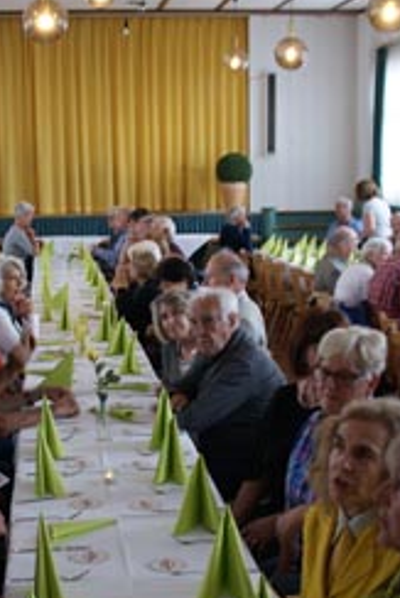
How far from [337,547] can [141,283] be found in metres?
4.99

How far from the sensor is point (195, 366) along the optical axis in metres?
4.62

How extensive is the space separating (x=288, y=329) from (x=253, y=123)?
755 centimetres

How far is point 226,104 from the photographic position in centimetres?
1561

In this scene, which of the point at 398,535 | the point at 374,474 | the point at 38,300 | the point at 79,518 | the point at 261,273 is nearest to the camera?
the point at 398,535

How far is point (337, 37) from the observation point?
15.6 m

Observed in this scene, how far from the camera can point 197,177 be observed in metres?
15.7

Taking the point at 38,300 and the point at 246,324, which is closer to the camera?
the point at 246,324

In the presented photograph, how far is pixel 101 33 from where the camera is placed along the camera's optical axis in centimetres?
1529

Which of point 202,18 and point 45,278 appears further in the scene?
point 202,18

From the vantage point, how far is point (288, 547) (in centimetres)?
309

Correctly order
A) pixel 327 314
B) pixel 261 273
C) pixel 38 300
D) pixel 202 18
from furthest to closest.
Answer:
pixel 202 18
pixel 261 273
pixel 38 300
pixel 327 314

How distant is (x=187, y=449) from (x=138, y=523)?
2.50ft

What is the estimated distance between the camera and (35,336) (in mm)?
6265

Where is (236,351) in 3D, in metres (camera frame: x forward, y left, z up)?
(4.13, -0.14, -0.21)

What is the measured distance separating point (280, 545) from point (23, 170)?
42.2 feet

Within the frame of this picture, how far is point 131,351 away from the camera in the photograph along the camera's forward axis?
533cm

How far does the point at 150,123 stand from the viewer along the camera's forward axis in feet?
50.9

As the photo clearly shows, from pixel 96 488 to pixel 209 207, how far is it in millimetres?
12588

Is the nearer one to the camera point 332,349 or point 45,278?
point 332,349

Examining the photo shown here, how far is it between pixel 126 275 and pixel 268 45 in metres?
8.12

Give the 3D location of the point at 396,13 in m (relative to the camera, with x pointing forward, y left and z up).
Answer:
(7.05, -1.24, 1.80)

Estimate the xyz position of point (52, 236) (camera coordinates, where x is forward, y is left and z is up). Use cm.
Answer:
(1492, 206, 86)
